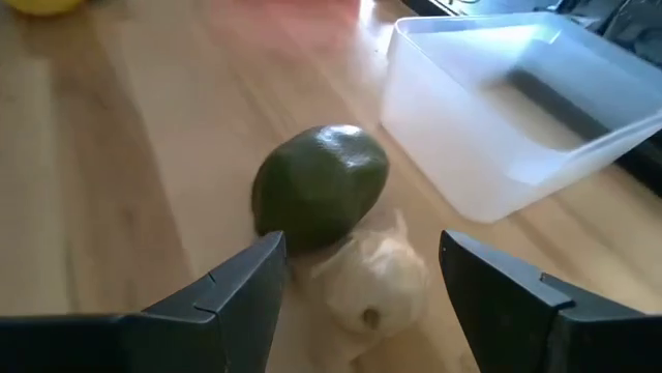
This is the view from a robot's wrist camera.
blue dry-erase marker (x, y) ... blue dry-erase marker not found
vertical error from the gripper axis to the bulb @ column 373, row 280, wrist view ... down: 1.9 centimeters
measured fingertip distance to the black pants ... black pants not visible
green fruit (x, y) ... column 322, row 187
